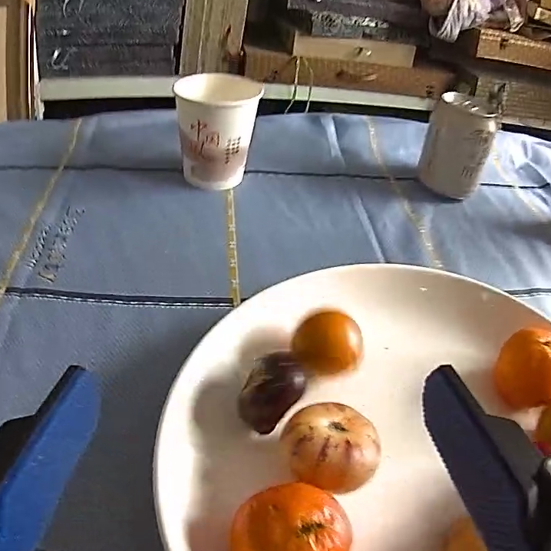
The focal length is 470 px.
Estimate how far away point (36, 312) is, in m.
0.272
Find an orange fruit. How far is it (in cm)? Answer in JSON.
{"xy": [289, 534], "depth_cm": 14.3}
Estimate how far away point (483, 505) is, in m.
0.075
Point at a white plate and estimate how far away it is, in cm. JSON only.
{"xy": [421, 319], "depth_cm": 28.0}
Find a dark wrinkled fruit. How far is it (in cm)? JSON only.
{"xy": [276, 381], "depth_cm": 20.1}
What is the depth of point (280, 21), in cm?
119.0
